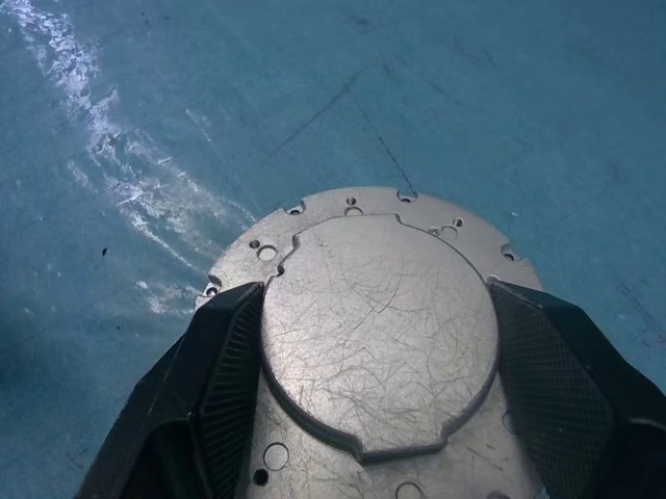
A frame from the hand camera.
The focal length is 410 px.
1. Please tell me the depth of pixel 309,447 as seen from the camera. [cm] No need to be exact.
I'd estimate 8 cm.
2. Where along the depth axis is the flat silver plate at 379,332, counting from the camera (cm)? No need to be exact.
About 9 cm from the camera.
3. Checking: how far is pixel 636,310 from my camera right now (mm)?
It's roughly 150 mm from the lens.
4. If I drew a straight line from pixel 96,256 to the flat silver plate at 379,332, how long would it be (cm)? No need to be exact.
About 12 cm.
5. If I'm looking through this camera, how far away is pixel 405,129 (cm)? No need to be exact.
The camera is 19 cm from pixel 405,129.
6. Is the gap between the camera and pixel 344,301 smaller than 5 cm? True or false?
False
